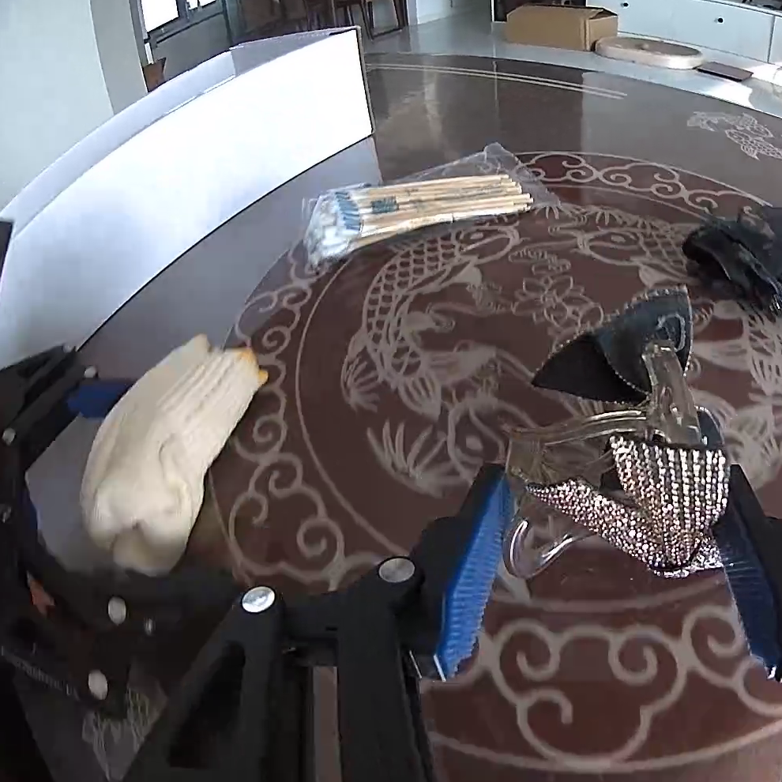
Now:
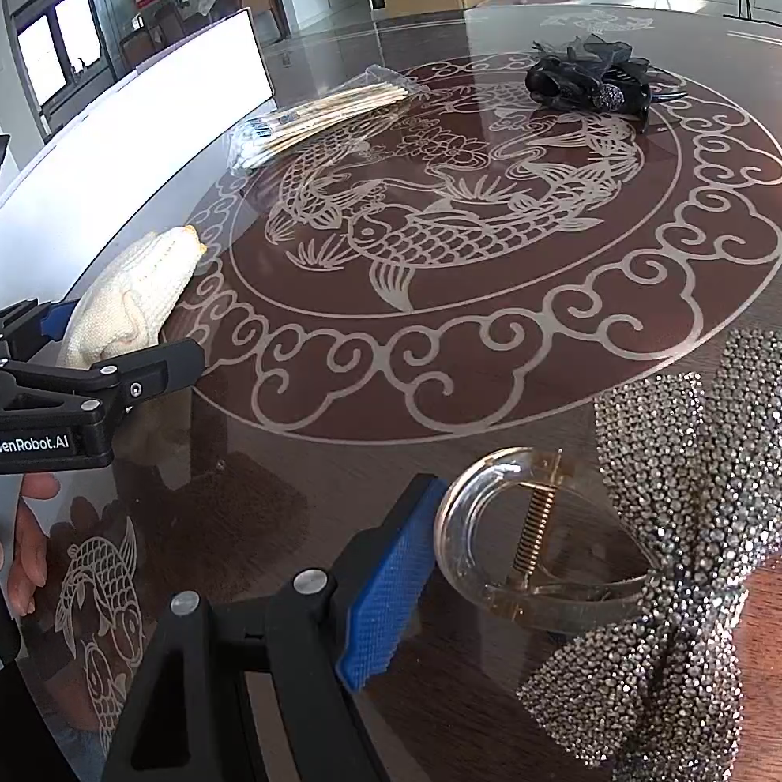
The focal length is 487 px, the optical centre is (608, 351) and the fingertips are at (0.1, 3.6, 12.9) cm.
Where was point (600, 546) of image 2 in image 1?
out of view
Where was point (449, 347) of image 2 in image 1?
[570, 663]
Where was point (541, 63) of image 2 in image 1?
[709, 232]
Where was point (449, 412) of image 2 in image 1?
[564, 739]
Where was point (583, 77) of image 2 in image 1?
[757, 272]
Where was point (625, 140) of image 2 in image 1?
out of view
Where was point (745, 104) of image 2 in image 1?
out of view
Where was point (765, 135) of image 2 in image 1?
out of view
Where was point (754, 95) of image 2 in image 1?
out of view
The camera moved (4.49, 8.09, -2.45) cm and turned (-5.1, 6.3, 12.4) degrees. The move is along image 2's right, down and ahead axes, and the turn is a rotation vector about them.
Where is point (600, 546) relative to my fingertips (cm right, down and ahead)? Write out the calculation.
Match in image 1: out of view, so can't triangulate
Depth ≈ 11.1 cm
Right of the camera ≈ -0.2 cm
Down from the camera ≈ 4.7 cm
Offset = (right, down, depth) - fingertips = (-0.2, 4.7, 11.1) - (0.1, 3.6, 12.9) = (-0.3, 1.1, -1.8) cm
Would closing now pinch that exact spot? yes
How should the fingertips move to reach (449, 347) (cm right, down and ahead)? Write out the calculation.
Match in image 1: (570, 663)
Lens distortion: too large to triangulate
Depth ≈ 14.9 cm
Right of the camera ≈ -5.1 cm
Down from the camera ≈ -0.1 cm
Offset = (right, down, depth) - fingertips = (-5.1, -0.1, 14.9) - (0.1, 3.6, 12.9) = (-5.2, -3.7, 2.0) cm
Would closing now pinch that exact spot? no
